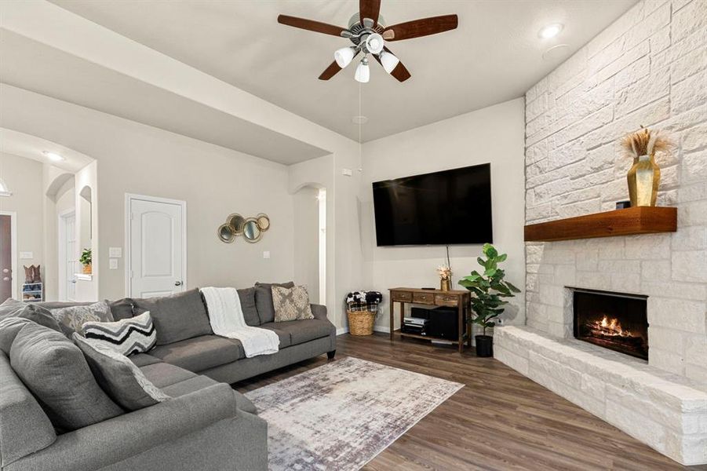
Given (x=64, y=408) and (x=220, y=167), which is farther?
(x=220, y=167)

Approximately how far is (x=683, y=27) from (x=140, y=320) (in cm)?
454

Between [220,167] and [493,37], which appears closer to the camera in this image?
[493,37]

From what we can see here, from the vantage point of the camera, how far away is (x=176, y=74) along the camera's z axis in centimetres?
343

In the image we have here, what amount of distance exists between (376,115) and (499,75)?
1.62 m

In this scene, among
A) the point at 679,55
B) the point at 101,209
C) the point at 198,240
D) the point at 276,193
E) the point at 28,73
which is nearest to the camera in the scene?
the point at 679,55

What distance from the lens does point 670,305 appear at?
2.45m

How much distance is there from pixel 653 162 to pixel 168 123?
4779 mm

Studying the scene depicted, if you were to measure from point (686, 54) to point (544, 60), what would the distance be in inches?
50.4

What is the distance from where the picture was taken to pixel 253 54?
333 centimetres

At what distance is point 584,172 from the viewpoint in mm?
3311

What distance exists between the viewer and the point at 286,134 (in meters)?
4.61

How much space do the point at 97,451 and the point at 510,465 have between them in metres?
2.07

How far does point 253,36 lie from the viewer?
10.1 ft

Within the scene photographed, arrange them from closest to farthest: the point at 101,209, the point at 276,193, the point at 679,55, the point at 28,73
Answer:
the point at 679,55, the point at 28,73, the point at 101,209, the point at 276,193

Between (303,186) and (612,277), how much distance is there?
4.48 m

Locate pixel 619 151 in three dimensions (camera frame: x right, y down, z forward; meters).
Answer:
(2.23, -0.70, 2.95)

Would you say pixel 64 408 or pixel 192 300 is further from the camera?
pixel 192 300

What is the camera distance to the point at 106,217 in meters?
3.99

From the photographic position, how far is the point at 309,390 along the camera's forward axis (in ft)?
10.3

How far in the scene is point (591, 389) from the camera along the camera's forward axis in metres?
2.68

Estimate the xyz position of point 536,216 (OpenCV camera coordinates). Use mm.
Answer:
(2094, -220, 4035)

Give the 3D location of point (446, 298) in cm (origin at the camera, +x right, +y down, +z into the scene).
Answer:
(117, 79, 442)
